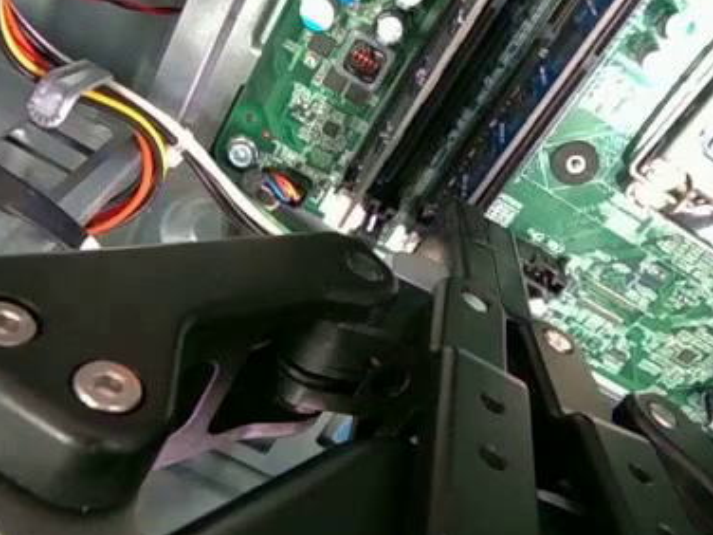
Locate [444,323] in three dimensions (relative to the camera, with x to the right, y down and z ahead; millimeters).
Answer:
(13, 8, 113)

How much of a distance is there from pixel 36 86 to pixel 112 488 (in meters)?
0.119

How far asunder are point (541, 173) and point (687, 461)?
3.88 inches

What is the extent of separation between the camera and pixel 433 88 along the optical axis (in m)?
0.171

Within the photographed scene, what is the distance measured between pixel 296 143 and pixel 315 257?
88mm

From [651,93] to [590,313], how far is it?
6.5 centimetres

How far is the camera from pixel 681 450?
111 mm

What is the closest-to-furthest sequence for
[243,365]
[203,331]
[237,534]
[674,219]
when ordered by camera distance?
[237,534], [203,331], [243,365], [674,219]

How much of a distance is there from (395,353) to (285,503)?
0.043 metres

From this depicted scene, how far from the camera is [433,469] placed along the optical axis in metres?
0.077

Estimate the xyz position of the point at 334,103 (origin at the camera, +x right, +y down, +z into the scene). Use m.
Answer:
(-0.005, -0.041, 0.190)

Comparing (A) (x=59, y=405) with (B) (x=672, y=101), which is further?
(B) (x=672, y=101)

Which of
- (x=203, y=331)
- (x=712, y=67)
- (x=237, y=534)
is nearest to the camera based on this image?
(x=237, y=534)

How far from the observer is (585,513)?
0.091 m

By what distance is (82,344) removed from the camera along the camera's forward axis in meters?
0.079

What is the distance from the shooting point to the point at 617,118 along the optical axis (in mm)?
182

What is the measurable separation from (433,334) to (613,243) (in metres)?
0.108

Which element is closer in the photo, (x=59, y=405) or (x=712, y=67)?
(x=59, y=405)

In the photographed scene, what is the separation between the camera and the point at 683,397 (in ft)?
0.722

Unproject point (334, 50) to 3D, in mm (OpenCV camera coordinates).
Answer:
(-5, -51, 181)

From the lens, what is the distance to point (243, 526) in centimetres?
7.0

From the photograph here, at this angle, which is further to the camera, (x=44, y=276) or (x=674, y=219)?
(x=674, y=219)

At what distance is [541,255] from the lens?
0.203 meters
